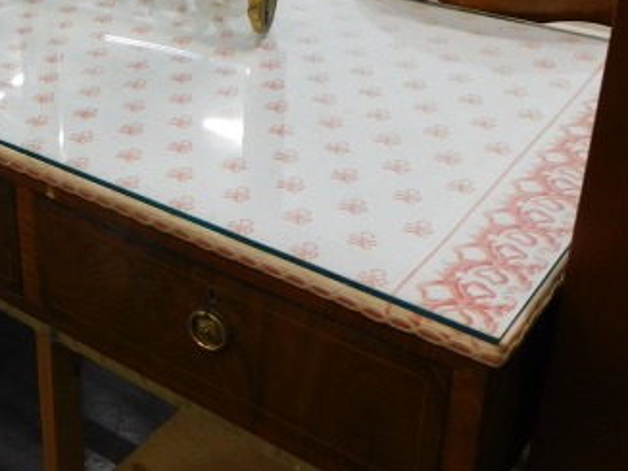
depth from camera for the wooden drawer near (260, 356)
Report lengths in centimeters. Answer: 107.9
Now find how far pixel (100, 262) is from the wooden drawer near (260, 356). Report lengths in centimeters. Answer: 17.2
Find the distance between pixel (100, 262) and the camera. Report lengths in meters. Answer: 1.163
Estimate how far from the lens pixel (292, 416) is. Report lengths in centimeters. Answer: 107.7
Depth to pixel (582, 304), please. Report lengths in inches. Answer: 38.3
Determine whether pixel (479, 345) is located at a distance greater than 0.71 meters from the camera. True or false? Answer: True
